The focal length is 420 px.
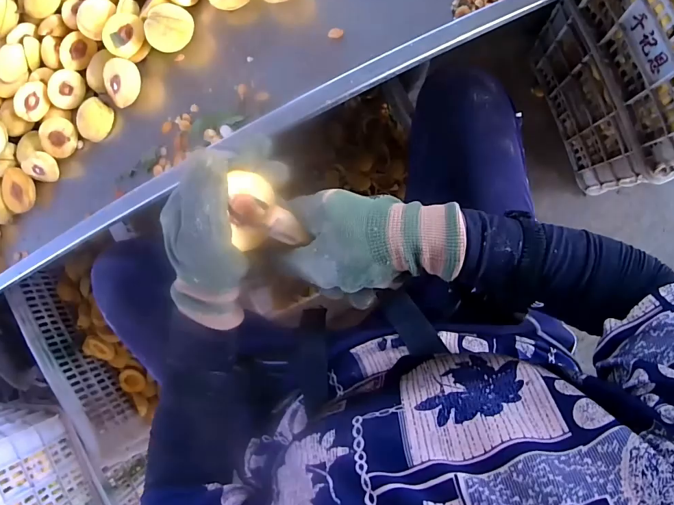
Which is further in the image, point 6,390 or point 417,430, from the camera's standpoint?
point 6,390

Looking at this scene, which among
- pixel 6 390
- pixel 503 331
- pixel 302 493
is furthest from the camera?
pixel 6 390

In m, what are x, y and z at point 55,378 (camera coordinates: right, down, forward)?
(-0.548, 0.278, 0.682)

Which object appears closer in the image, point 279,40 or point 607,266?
point 607,266

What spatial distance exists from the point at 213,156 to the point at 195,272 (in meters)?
0.084

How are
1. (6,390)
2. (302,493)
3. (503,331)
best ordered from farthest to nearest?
(6,390) > (503,331) > (302,493)

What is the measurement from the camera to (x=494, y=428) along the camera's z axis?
0.768 feet

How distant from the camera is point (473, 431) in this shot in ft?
0.796

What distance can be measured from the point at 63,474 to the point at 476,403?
785 mm

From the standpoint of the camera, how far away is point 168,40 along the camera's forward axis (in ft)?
1.424

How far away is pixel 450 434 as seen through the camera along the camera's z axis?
252 mm

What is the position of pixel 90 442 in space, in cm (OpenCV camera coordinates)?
(-47.0, 40.5, 67.8)

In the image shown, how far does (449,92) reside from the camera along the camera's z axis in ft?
1.392

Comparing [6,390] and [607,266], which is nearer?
[607,266]

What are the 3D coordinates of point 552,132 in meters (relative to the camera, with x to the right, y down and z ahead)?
(0.470, -0.237, 0.793)

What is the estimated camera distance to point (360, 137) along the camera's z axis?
0.702 meters

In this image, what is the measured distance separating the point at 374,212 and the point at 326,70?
0.242 metres

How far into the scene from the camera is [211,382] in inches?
12.01

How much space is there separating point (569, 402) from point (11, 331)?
117.9 cm

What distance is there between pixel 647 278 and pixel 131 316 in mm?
508

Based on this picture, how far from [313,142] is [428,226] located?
45.8cm

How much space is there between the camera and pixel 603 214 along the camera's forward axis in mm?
781

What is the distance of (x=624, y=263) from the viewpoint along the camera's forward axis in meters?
0.256
